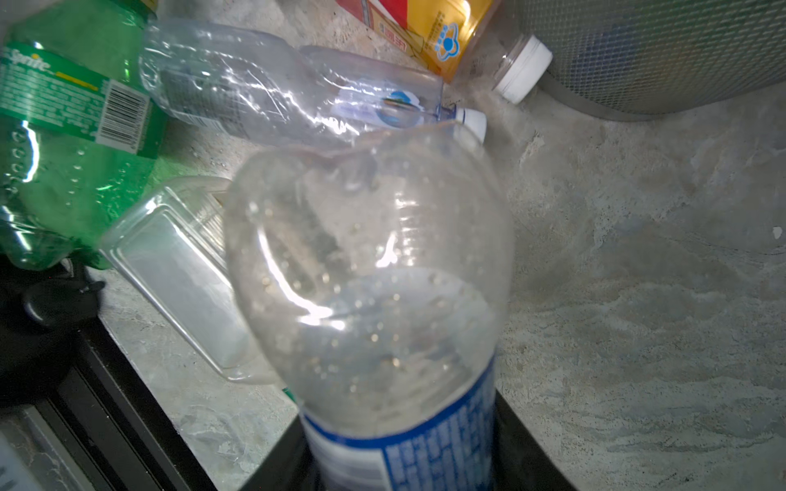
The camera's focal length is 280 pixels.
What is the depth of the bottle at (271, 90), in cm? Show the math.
True span ≈ 15.3 cm
Opposite edges: (140, 58), (415, 125)
Span in pixels = √((415 - 140)² + (125 - 58)²) = 283 px
Depth = focal length × true span / span in pixels = 280 × 15.3 / 283 = 15.1 cm
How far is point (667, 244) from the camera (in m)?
0.205
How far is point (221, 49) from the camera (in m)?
0.146
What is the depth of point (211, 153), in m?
0.186
